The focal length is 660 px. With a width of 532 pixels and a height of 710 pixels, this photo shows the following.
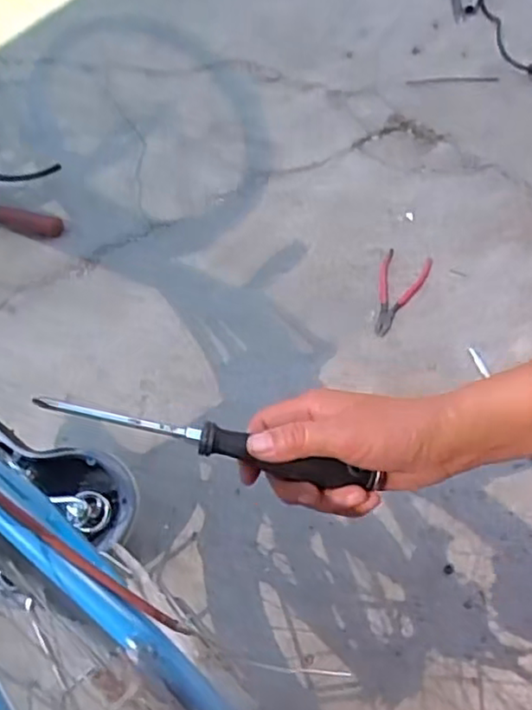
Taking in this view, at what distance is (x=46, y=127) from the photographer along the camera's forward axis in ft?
3.962

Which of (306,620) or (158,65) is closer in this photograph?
(306,620)

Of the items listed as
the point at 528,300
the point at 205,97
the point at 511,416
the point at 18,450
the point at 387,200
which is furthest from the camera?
the point at 205,97

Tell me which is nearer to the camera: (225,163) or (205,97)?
(225,163)

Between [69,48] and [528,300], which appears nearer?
[528,300]

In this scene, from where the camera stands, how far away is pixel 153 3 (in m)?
1.305

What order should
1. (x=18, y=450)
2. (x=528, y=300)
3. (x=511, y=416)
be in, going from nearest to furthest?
(x=511, y=416) < (x=18, y=450) < (x=528, y=300)

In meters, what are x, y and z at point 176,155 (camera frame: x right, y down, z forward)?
(-0.143, -0.314, 1.125)

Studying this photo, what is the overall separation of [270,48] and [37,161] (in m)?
0.453

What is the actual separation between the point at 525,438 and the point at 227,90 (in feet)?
3.369

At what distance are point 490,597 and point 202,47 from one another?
1.048m

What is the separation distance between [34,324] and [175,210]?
28.1cm

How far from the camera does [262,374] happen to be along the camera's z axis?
916 mm

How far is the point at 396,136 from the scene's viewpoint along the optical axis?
3.709ft

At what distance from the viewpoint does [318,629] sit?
732mm

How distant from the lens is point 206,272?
101.8 cm

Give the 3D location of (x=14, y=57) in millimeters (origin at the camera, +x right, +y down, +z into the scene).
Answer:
(-455, -527, 1296)

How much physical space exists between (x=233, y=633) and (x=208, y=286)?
503 mm

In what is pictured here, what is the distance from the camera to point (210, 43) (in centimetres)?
126.1

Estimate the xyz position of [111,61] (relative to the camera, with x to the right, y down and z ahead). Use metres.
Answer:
(-0.272, -0.508, 1.258)

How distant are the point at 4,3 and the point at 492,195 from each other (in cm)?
101.3

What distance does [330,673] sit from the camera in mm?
701

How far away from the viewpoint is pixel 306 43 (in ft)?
4.087
